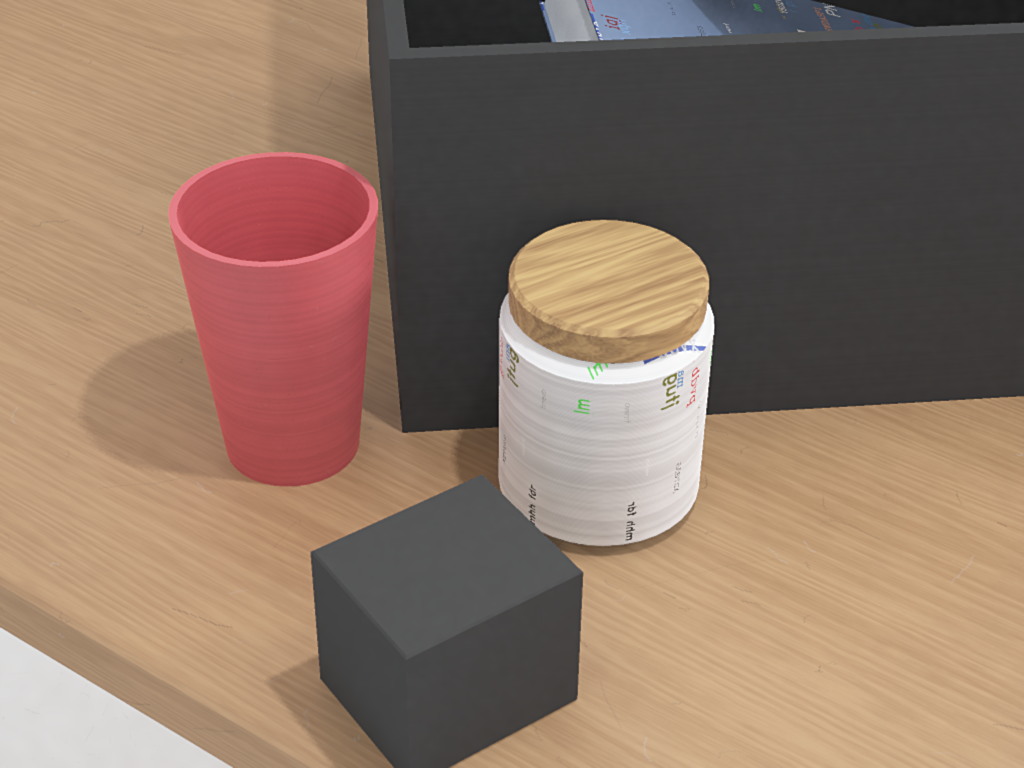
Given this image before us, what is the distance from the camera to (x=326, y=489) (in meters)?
0.734

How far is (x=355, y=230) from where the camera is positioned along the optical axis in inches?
28.04

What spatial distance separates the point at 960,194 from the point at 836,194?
4.9 centimetres

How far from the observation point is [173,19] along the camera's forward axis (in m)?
1.036

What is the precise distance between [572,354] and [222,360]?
0.445ft

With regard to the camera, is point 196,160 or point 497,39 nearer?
point 196,160

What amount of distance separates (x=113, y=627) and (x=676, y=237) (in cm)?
25.4

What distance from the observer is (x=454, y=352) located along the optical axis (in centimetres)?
73.8

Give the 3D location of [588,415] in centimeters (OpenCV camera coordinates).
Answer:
(2.7, 1.1, 66.3)

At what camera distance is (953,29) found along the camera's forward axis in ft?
2.218

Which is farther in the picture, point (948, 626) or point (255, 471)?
point (255, 471)

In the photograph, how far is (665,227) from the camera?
0.711 m

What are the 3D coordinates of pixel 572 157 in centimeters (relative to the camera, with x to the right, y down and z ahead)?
(2.2, -8.3, 68.8)

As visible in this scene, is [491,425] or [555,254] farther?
[491,425]

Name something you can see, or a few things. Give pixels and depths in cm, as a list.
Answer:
- box [447,625]: 59.0 cm
- jar [604,381]: 65.4 cm

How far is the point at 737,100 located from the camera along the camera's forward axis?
680 mm

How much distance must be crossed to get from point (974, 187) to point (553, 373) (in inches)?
7.29

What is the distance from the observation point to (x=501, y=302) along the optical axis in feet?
2.379
